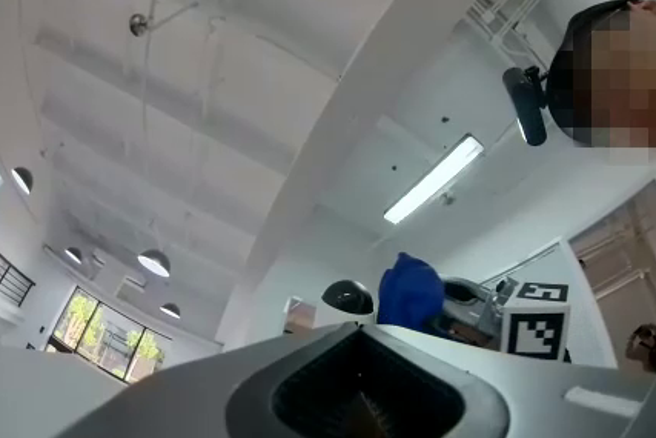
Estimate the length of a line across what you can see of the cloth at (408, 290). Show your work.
True size ≈ 7.9 cm
Edges: (380, 286), (444, 297)
Size in pixels = sqrt((444 - 380)^2 + (297 - 286)^2) = 65 px
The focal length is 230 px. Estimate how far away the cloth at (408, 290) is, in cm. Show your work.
Depth = focal length * true size / size in pixels = 230 * 7.9 / 65 = 28.0 cm
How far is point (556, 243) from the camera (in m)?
1.822
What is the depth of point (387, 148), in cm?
269.0
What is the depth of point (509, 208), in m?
2.474
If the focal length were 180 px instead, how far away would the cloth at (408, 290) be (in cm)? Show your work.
Depth = focal length * true size / size in pixels = 180 * 7.9 / 65 = 21.9 cm
